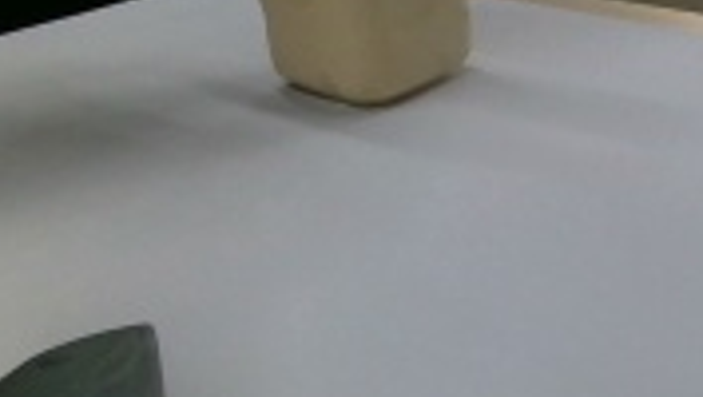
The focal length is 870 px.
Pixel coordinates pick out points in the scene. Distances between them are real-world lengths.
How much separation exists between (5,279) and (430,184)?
0.152 m

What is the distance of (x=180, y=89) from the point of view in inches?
18.52

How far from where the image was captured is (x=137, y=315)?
11.16 inches

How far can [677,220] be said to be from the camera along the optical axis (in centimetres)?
28.9

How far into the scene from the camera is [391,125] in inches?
15.58

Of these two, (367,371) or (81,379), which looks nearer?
(81,379)

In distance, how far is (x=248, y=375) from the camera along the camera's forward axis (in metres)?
0.247

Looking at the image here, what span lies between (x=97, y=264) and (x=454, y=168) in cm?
13.6

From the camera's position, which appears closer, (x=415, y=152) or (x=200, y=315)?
(x=200, y=315)

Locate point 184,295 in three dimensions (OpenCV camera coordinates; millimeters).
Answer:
(-52, 32, 291)

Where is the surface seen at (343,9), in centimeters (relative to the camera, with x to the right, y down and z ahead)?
(-0.1, -8.1, 39.2)

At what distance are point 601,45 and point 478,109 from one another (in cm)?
10.7

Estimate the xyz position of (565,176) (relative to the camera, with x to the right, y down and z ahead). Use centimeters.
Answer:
(8.3, -0.9, 32.9)

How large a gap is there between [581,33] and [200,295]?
29.1 centimetres

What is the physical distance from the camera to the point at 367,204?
1.084ft

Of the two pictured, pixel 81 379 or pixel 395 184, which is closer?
pixel 81 379

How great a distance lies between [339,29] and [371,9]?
17 mm

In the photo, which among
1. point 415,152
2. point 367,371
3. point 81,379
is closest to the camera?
point 81,379

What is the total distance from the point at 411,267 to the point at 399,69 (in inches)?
5.87

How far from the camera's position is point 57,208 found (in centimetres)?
36.3

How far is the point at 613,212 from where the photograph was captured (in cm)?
29.9

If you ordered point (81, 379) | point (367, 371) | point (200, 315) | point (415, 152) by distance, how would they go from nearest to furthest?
1. point (81, 379)
2. point (367, 371)
3. point (200, 315)
4. point (415, 152)

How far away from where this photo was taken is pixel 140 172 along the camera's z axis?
384 mm
